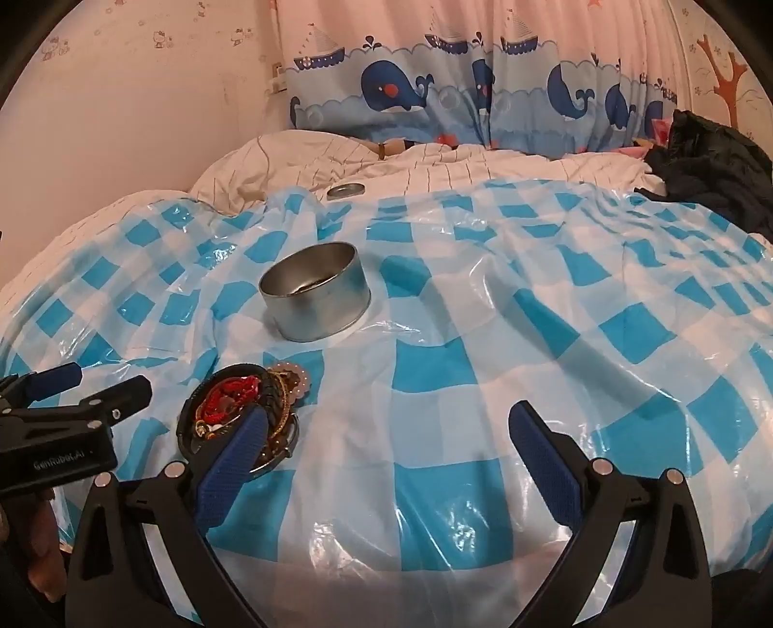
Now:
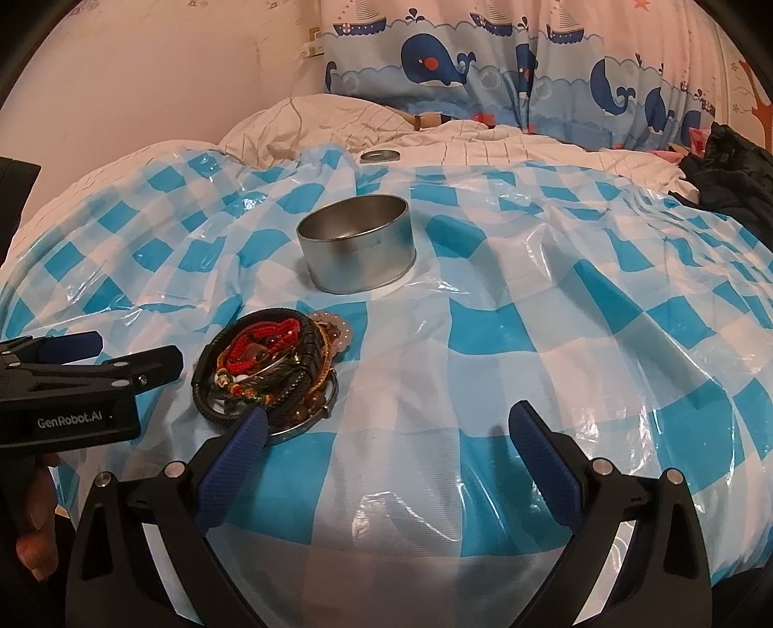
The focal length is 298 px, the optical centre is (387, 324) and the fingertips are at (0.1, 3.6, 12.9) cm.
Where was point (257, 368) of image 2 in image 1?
[228, 418]
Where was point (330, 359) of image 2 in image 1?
[289, 407]
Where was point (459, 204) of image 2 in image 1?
[413, 239]
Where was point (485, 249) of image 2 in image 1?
[431, 288]
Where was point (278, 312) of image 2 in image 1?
[243, 367]
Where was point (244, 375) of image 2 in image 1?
[218, 425]
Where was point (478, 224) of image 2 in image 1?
[426, 262]
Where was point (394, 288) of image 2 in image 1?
[349, 333]
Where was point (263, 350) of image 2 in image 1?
[231, 403]
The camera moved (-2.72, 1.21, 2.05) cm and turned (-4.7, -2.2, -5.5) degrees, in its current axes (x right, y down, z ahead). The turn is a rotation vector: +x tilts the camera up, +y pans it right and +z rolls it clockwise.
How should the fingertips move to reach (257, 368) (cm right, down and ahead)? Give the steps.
In image 1: (228, 418)
Lens distortion: too large to triangulate
Depth by eye ≈ 13.9 cm
Right of the camera ≈ -6.6 cm
Down from the camera ≈ 2.2 cm
Offset = (right, down, depth) - fingertips = (-6.6, 2.2, 13.9) - (0.1, 3.6, 12.9) = (-6.7, -1.4, 1.0) cm
Between the fingers? no
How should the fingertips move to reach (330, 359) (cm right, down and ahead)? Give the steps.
In image 1: (289, 407)
Lens distortion: too large to triangulate
Depth by eye ≈ 15.4 cm
Right of the camera = (x - centre x) * depth / focal length = (330 - 387) * 15.4 / 298 = -2.9 cm
Down from the camera = (y - centre y) * depth / focal length = (359 - 324) * 15.4 / 298 = 1.8 cm
Offset = (right, down, depth) - fingertips = (-2.9, 1.8, 15.4) - (0.1, 3.6, 12.9) = (-3.0, -1.8, 2.5) cm
Between the fingers? no
